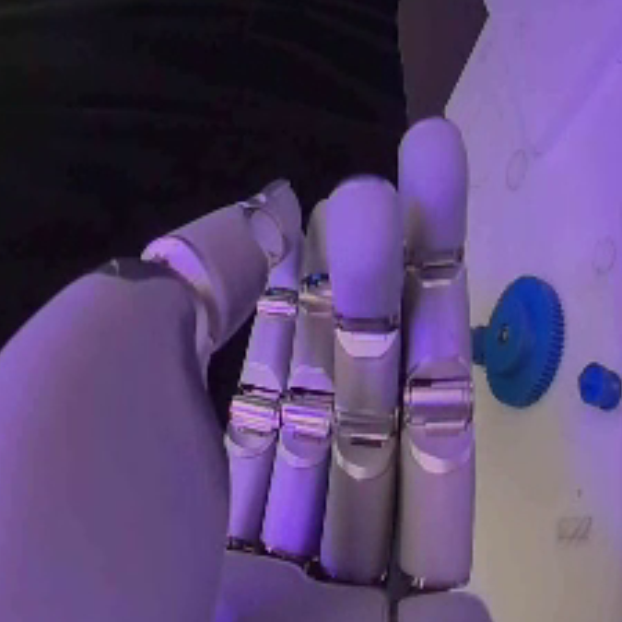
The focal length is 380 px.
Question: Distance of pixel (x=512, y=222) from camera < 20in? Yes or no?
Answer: yes

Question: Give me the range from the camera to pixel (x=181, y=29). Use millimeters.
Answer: 943mm

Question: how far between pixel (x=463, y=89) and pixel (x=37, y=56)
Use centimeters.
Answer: 110.3cm

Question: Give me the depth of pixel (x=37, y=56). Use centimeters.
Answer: 80.9cm

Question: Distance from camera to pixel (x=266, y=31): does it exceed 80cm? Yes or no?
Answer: yes

